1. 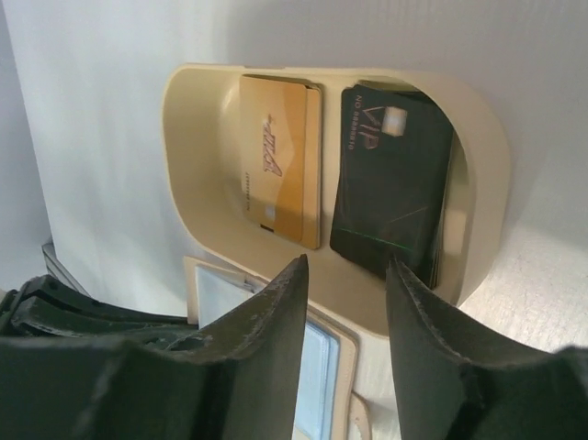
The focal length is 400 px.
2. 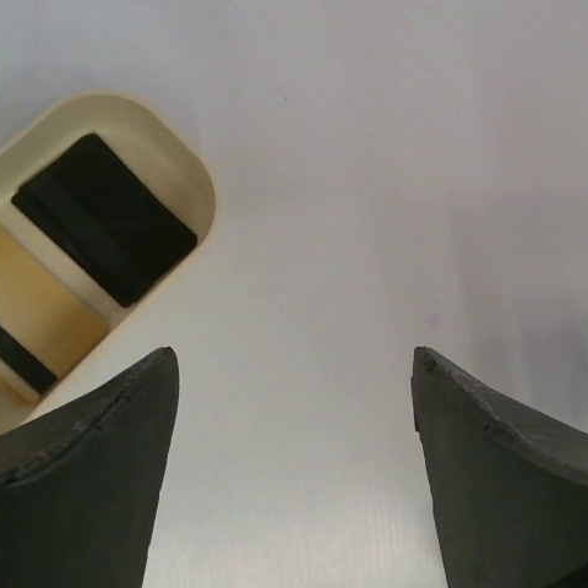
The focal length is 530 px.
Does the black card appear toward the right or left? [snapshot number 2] left
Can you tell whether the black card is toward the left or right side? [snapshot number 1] right
